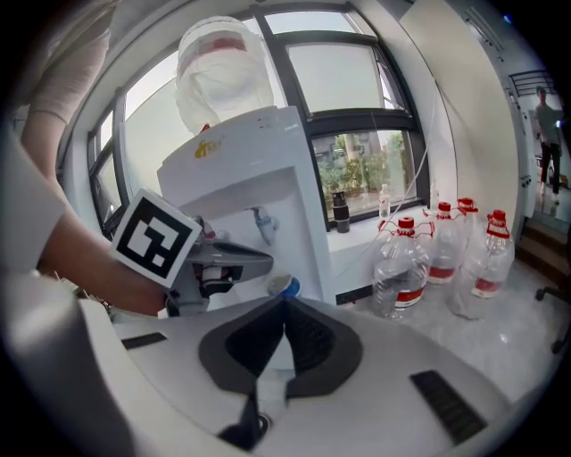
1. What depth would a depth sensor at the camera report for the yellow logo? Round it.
~18 centimetres
